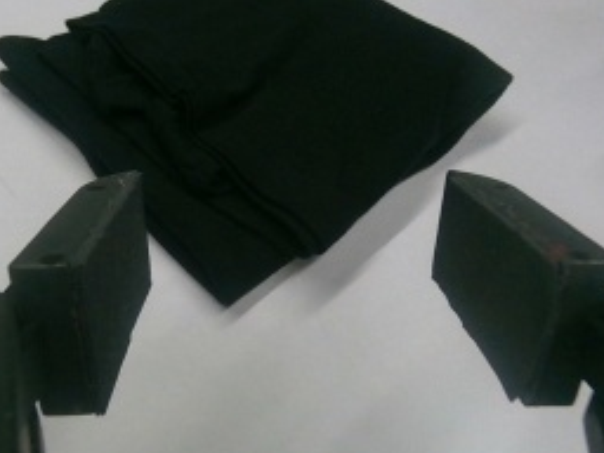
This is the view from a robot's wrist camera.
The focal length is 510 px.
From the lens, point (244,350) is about 17.9 centimeters away.
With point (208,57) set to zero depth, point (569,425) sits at -6.6 centimeters.
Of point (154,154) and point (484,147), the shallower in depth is point (154,154).
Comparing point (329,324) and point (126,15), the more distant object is point (126,15).
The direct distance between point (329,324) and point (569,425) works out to 8.6 centimeters.
